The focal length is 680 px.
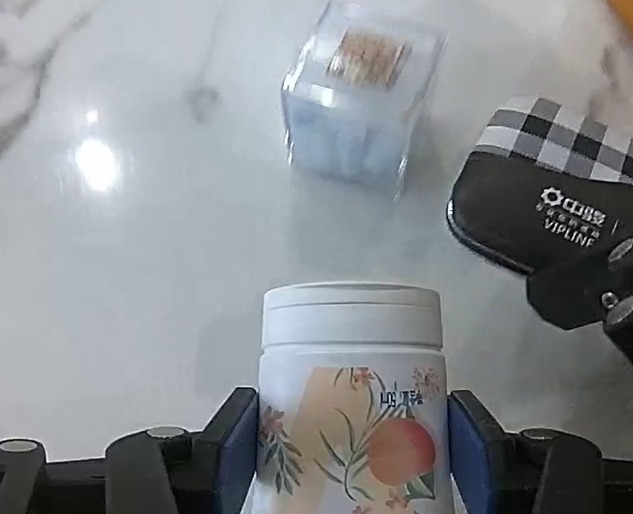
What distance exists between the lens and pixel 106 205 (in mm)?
257

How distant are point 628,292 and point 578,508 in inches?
2.27

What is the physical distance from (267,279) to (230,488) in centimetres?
13.3

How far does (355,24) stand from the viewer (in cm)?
23.4

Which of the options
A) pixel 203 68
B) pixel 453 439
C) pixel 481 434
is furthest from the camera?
pixel 203 68

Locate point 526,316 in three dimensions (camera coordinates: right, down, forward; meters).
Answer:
(0.074, 0.021, 0.232)

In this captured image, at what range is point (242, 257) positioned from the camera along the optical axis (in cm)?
24.5

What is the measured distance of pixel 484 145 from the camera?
0.616 feet

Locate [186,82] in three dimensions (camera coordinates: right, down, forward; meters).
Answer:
(-0.057, -0.075, 0.284)

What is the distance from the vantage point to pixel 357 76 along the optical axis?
0.730 ft

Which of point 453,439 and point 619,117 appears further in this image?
point 619,117

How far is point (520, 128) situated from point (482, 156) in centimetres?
1.6

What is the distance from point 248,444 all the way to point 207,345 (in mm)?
100

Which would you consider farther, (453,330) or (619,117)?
(619,117)

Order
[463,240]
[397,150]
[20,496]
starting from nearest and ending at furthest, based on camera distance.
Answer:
1. [20,496]
2. [463,240]
3. [397,150]

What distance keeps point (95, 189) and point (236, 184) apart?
57 mm

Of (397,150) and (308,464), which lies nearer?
(308,464)

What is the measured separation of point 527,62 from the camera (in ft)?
0.939

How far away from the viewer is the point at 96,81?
0.941 feet

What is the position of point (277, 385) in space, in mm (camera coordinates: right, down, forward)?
(-8, 27, 143)

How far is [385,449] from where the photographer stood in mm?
134

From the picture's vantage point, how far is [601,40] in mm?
294

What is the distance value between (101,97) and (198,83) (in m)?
0.044
